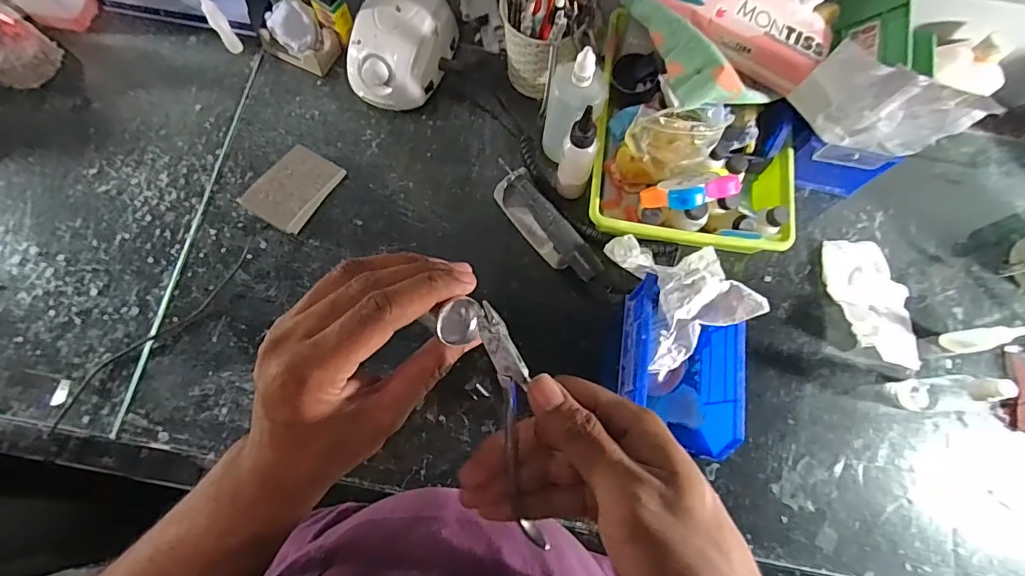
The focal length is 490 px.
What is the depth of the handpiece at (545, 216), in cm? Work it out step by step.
Edges: (498, 158), (596, 278)
Actual size ≈ 17.9 cm
Size in the image = √((596 - 498)² + (278 - 158)²) = 155 px
Distance from the camera = focal length · actual size / size in the image = 490 · 17.9 / 155 = 56.6 cm
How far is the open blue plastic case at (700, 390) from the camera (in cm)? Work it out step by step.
Edges: (649, 274), (723, 460)
Actual size ≈ 20.6 cm
Size in the image = √((723 - 649)² + (460 - 274)²) = 200 px
Distance from the camera = focal length · actual size / size in the image = 490 · 20.6 / 200 = 50.5 cm
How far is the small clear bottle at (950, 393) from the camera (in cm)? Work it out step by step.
Edges: (888, 397), (1017, 387)
Actual size ≈ 13.0 cm
Size in the image = √((1017 - 888)² + (397 - 387)²) = 129 px
Distance from the camera = focal length · actual size / size in the image = 490 · 13.0 / 129 = 49.4 cm
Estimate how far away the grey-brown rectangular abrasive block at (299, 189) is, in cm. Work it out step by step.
Edges: (319, 155), (264, 221)
Actual size ≈ 10.1 cm
Size in the image = √((319 - 264)² + (221 - 155)²) = 86 px
Distance from the camera = focal length · actual size / size in the image = 490 · 10.1 / 86 = 57.5 cm
